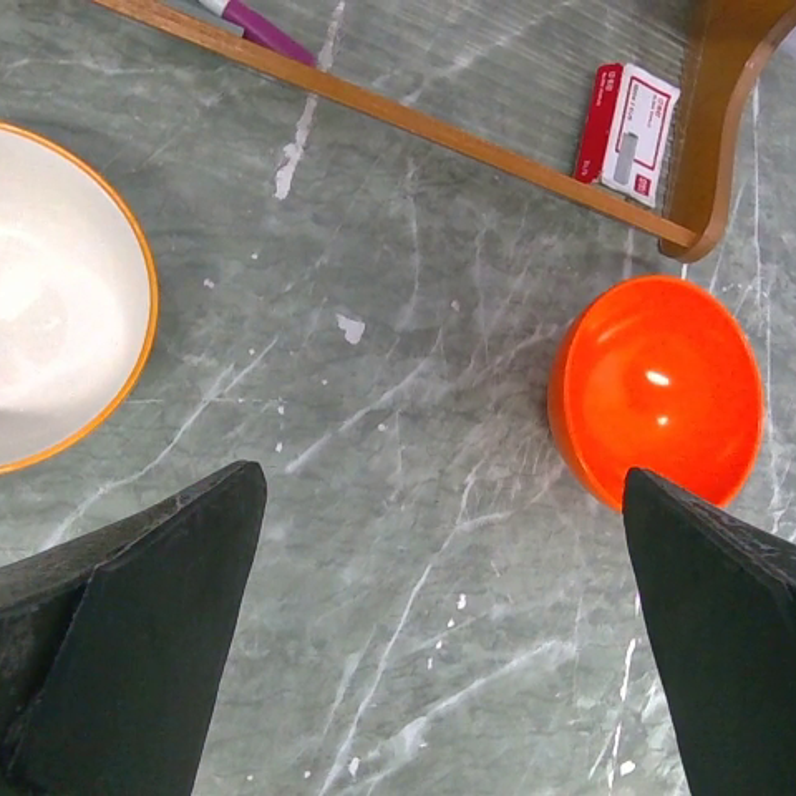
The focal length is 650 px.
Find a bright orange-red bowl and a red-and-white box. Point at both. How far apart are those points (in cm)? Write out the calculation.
Bright orange-red bowl: at (654, 382), depth ≈ 31.5 cm
Red-and-white box: at (632, 106), depth ≈ 33.5 cm
Gap across the image ≈ 14.4 cm
Depth gap = 33.5 − 31.5 = 2.0 cm
Straight-line distance = √(gap across the image² + depth gap²) = √(14.4² + 2.0²) = 14.5 cm
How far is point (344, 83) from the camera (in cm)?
27.1
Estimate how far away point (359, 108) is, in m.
0.278
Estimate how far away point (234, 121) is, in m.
0.281
